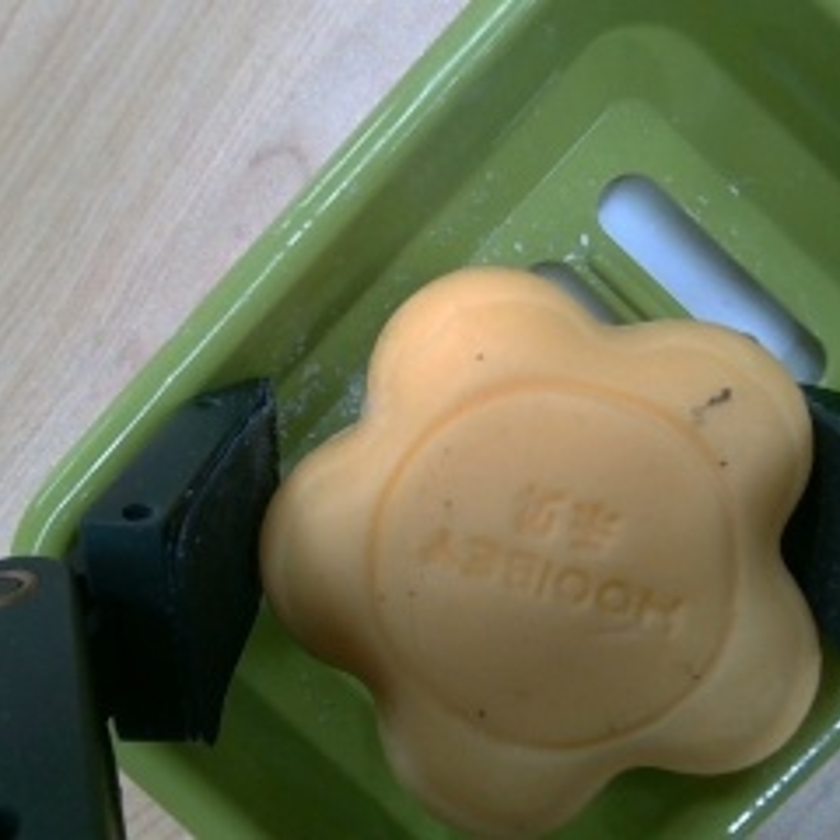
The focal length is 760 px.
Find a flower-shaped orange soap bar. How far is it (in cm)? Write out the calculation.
Position in the image: (523, 565)
Edge pixels: (263, 560), (774, 543)
Size in pixels = sqrt((774 - 263)^2 + (560 - 543)^2) = 511 px
Actual size: about 4.7 cm
Depth = focal length * actual size / size in pixels = 760 * 4.7 / 511 = 7.0 cm
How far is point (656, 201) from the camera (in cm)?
11.0
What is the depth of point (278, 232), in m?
0.085
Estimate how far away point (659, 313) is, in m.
0.111
